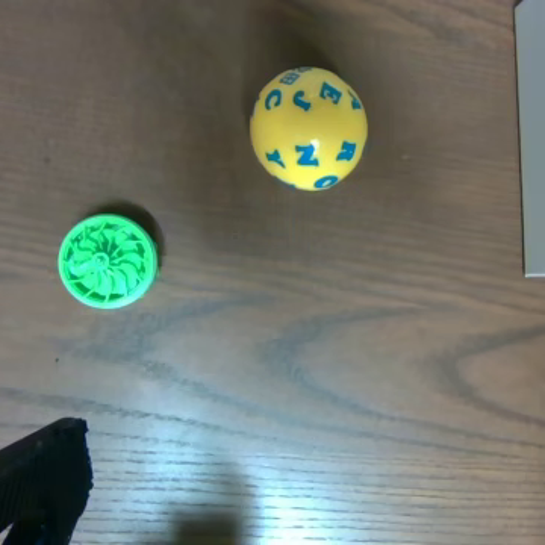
To back off from the green disc, should the gripper slide right or left?
A: right B: left
=> A
Against the green disc, is the ball down or up in the picture?
A: up B: down
=> A
Is the green disc to the right of the ball or to the left of it, in the image?
A: left B: right
=> A
